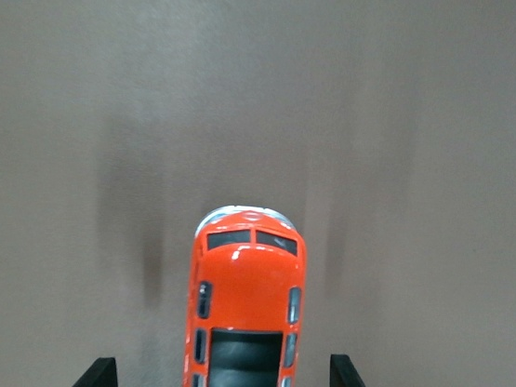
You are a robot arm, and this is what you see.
The distance separating the bus seen at (x=244, y=327) from the fingertips is 4 cm.
